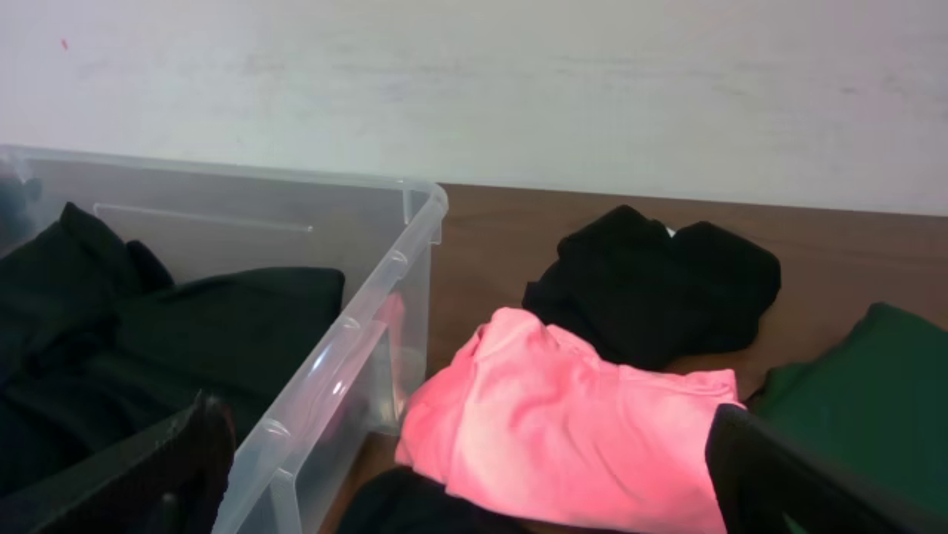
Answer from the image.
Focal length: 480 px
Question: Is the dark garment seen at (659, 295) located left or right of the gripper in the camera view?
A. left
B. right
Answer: B. right

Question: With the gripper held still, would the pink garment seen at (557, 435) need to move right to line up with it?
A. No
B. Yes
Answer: A. No

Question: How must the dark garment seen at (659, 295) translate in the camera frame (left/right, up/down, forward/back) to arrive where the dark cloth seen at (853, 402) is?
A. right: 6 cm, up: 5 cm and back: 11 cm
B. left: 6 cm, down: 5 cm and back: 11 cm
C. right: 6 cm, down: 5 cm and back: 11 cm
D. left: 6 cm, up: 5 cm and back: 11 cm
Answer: C. right: 6 cm, down: 5 cm and back: 11 cm

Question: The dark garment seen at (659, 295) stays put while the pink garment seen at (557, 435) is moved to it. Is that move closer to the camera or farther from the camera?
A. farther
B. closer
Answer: A. farther

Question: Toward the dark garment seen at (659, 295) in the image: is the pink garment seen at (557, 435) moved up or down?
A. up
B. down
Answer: A. up

